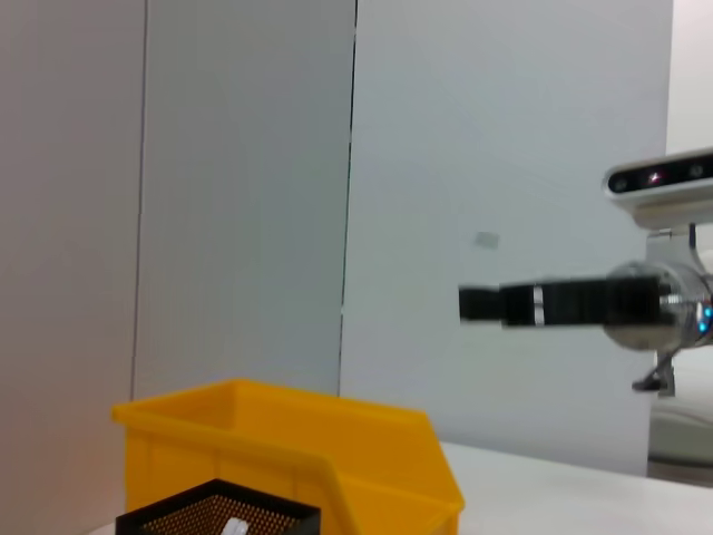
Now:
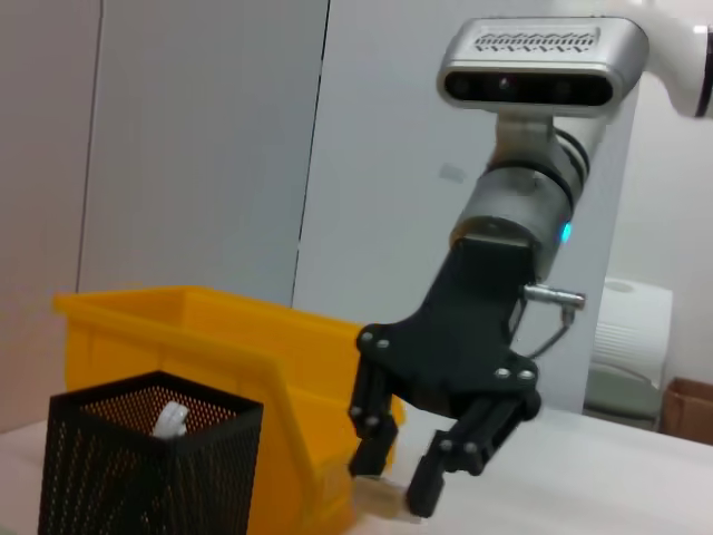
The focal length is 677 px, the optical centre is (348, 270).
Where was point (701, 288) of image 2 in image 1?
out of view
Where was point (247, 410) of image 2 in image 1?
[307, 517]
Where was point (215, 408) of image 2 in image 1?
[274, 515]
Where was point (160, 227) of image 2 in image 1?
[207, 324]
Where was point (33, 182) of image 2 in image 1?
[87, 296]
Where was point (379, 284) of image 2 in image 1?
[424, 357]
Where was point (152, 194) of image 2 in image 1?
[197, 293]
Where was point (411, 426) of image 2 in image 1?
[470, 505]
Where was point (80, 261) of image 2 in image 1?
[134, 365]
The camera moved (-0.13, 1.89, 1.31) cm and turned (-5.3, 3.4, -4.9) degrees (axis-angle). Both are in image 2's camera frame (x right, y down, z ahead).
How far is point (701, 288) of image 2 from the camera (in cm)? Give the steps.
Match in image 1: out of view, so can't triangulate
Depth by eye ≈ 265.1 cm
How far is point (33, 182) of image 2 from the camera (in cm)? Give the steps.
Match in image 1: (87, 296)
Lens distortion: small
Without the rotation = (87, 296) rotated by (5.3, -3.4, 4.9) degrees = (40, 208)
Shift in y = 208 - 182 = 26 px
Pixels from centre = 208 - 270 = -62 px
Depth = (focal length * move down - pixels from centre * move ahead) / shift = (677 * 1.89 - (-62) * 1.31) / 26 = (1279.53 - (-81.22)) / 26 = 1360.75 / 26 = 52.3 cm
